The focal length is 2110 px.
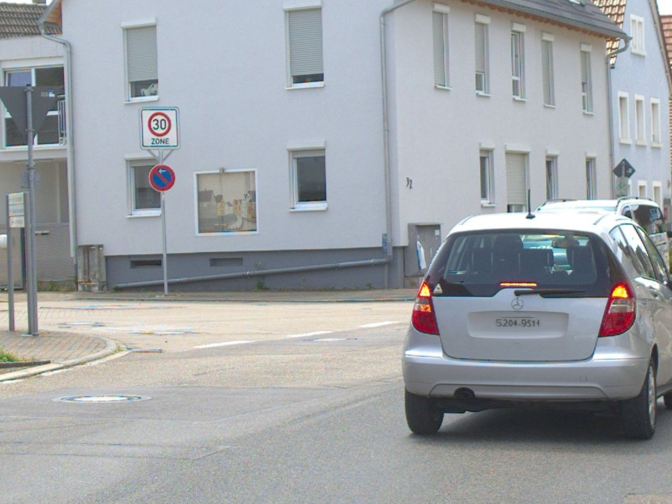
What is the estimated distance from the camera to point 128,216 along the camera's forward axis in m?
48.5

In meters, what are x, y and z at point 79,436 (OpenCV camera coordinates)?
(-1.85, 1.32, 15.15)

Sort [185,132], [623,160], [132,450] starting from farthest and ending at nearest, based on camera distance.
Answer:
[623,160], [185,132], [132,450]

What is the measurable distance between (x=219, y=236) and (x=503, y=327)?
32937 mm

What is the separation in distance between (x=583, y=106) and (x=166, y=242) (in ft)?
43.3

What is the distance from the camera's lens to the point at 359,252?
1787 inches

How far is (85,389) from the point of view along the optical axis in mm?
19335

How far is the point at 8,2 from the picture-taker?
239ft

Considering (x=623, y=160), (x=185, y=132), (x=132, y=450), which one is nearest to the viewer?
(x=132, y=450)

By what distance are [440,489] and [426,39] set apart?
33.3 m

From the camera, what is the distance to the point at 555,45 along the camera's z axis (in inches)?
2100

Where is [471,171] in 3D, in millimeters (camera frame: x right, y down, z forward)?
(3035, -1800, 47320)

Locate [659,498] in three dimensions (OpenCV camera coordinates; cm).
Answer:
(183, 139, 1198)

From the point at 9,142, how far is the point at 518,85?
15.2m

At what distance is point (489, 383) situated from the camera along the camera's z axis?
14373 millimetres

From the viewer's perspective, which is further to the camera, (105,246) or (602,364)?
(105,246)

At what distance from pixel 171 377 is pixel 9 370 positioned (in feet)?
5.94

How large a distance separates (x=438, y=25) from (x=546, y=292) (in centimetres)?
3189

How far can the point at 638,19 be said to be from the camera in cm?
6060

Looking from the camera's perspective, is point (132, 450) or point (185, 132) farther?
point (185, 132)

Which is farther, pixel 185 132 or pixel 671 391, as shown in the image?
pixel 185 132

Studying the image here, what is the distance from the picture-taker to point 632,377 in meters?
14.1

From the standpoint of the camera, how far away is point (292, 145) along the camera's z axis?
46109mm
